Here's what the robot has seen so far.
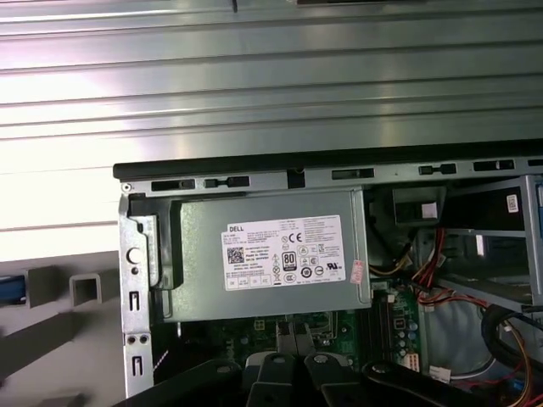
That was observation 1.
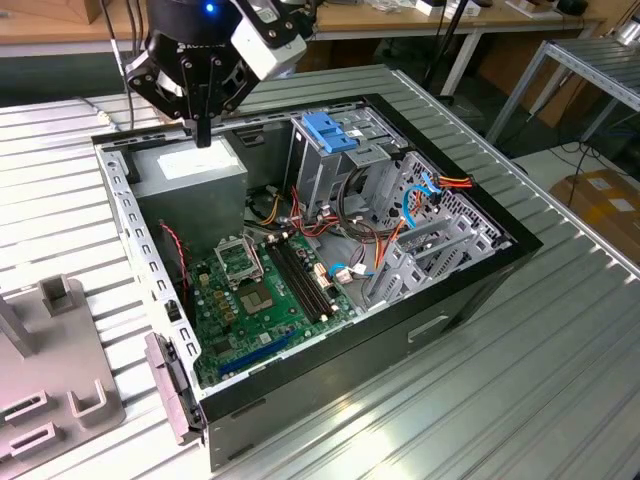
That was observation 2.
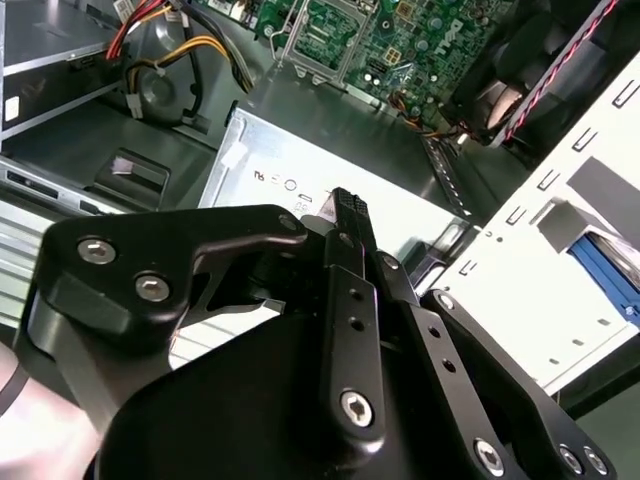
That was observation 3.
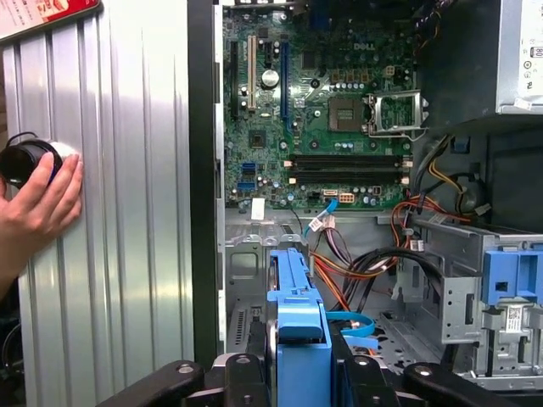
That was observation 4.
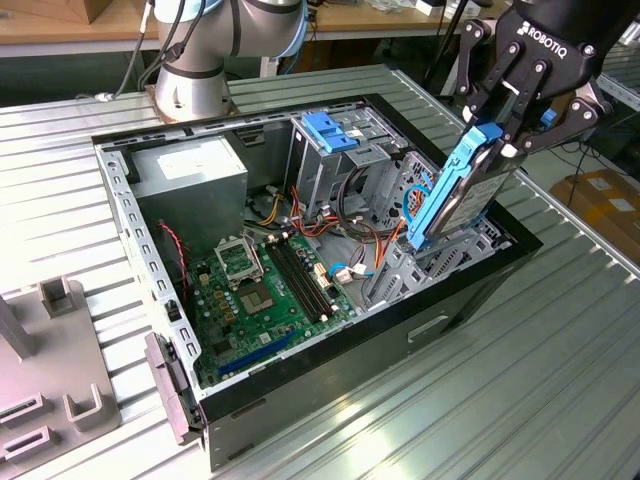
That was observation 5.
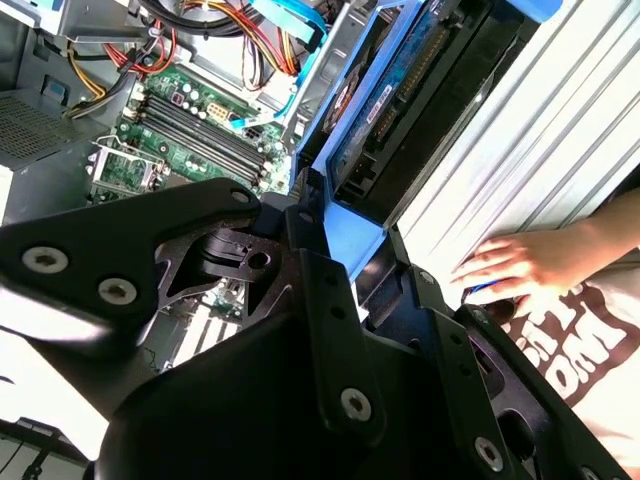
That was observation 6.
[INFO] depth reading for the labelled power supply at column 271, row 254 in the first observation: 21.6 centimetres
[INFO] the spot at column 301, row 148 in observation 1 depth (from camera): 38.1 centimetres
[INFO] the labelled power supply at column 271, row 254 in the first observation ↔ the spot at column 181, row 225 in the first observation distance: 6.1 centimetres
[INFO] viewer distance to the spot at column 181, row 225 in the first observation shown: 21.4 centimetres
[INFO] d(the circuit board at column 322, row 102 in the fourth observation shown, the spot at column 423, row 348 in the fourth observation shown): 30.9 centimetres
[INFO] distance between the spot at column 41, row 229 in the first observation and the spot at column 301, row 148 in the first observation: 30.4 centimetres
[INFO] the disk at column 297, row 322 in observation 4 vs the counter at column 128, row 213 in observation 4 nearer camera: the disk
